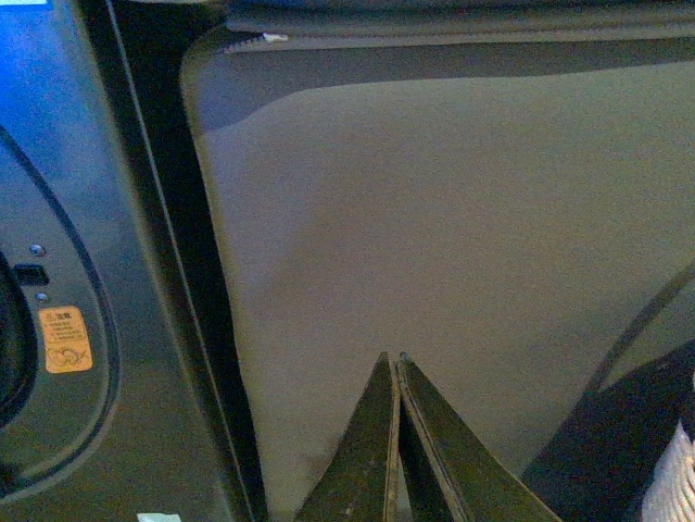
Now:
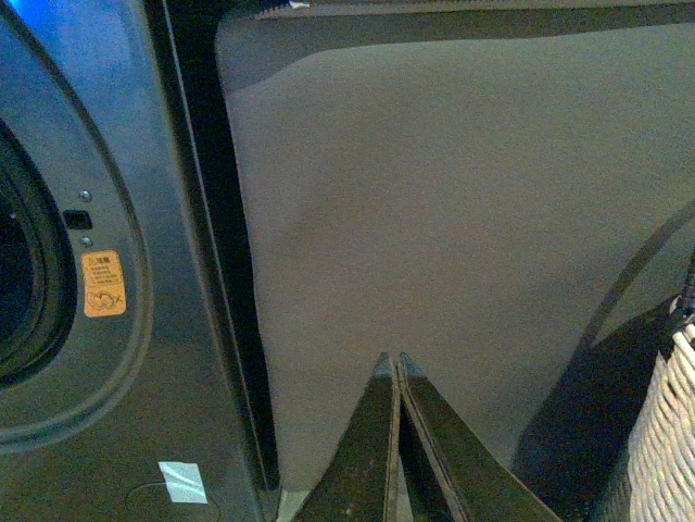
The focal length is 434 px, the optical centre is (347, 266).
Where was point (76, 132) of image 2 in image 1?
[22, 182]
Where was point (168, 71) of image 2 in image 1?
[125, 115]
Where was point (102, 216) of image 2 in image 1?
[59, 271]
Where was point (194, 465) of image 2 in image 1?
[176, 516]
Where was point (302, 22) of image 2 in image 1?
[279, 57]
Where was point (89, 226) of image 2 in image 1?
[45, 281]
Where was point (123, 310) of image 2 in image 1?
[89, 366]
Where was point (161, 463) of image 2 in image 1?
[139, 515]
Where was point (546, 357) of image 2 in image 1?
[551, 403]
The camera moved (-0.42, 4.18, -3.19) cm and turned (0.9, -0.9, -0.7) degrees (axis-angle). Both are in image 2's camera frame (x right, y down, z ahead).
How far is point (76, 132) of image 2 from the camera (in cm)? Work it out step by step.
Same point in image 1: (22, 182)
Lens distortion: small
Corrected for the turn = (22, 182) rotated by (-0.9, 0.9, 0.7) degrees = (34, 186)
Parallax in y = 186 - 132 = 54 px
Pixels from centre = 186 - 266 = -80 px
Depth = (focal length * move down - pixels from centre * move ahead) / parallax = (434 * 4.18 - (-80) * (-3.19)) / 54 = (1814.12 - 255.2) / 54 = 1558.92 / 54 = 28.9 cm
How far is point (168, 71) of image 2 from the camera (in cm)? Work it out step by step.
Same point in image 1: (125, 115)
Lens distortion: small
Corrected for the turn = (125, 115) rotated by (-0.9, 0.9, 0.7) degrees = (136, 121)
Parallax in y = 121 - 71 = 50 px
Pixels from centre = 121 - 266 = -145 px
Depth = (focal length * move down - pixels from centre * move ahead) / parallax = (434 * 4.18 - (-145) * (-3.19)) / 50 = (1814.12 - 462.55) / 50 = 1351.57 / 50 = 27.0 cm
